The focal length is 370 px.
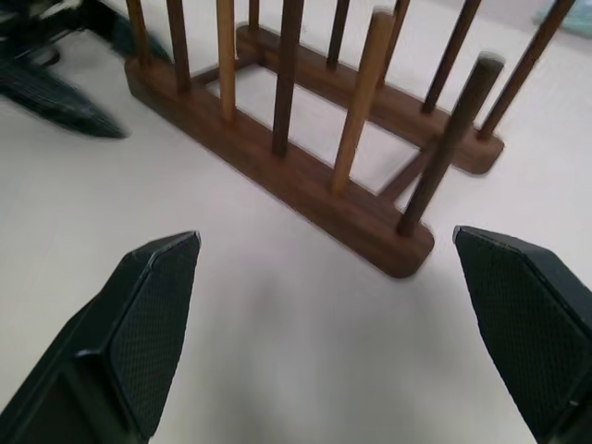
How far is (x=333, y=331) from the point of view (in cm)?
14.4

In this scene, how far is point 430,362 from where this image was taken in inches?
5.31

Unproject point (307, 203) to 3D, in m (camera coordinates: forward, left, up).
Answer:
(0.179, -0.008, 0.009)

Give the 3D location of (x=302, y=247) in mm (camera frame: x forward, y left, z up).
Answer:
(171, -5, -12)

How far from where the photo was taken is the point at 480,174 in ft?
0.713

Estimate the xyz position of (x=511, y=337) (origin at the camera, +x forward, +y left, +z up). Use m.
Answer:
(0.076, -0.046, -0.024)

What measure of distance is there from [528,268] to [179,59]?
0.660 feet

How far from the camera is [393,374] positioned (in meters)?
0.133

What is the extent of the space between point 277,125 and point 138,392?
0.463 ft

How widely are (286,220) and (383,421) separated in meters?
0.097

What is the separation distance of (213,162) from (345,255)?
0.302 ft

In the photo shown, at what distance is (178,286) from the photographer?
86 millimetres

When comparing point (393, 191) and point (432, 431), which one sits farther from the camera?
point (393, 191)

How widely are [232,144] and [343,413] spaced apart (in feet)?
0.451

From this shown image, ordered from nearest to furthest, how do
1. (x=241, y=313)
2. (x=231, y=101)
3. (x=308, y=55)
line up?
(x=241, y=313) → (x=231, y=101) → (x=308, y=55)

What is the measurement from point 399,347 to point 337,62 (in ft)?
0.658

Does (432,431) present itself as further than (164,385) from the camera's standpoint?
Yes

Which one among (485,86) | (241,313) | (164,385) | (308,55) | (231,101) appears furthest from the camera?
(308,55)

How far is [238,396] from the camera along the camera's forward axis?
0.124 metres

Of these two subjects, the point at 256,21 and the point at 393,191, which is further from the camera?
the point at 256,21

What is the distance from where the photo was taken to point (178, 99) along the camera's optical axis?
0.212 metres

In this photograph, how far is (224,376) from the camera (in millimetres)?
128

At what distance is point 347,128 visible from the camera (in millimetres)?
145
